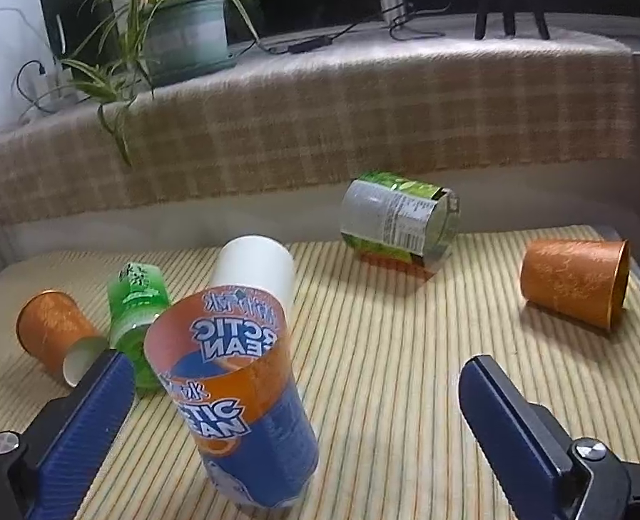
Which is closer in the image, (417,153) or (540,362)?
(540,362)

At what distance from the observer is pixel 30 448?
0.068 m

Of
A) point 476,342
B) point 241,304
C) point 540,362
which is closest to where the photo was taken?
point 241,304

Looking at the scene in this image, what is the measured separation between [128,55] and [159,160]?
0.448 feet

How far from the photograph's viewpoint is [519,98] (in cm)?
40.5

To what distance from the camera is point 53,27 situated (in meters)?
0.729

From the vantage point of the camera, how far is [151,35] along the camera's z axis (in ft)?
1.709

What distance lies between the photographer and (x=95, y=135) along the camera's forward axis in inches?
19.03

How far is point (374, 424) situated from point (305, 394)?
0.060 metres

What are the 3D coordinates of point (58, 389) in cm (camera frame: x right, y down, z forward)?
(-23.5, 12.3, 33.7)

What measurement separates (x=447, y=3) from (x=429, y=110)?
32.04 inches

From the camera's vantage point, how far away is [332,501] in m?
0.234

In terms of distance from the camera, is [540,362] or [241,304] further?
[540,362]

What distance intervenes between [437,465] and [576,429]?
0.315 ft

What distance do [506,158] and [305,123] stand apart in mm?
223

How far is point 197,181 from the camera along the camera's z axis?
1.655ft

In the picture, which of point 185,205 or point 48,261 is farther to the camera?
point 48,261

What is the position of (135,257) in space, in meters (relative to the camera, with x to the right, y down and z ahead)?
(-0.241, 0.000, 0.541)

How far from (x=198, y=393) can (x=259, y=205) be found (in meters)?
0.364

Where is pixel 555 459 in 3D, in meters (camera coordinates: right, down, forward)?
(0.047, 0.040, 0.072)

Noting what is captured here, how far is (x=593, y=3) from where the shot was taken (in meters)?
0.923

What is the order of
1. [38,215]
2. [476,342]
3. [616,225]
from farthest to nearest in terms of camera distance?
[38,215] > [616,225] > [476,342]

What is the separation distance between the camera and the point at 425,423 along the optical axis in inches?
10.75
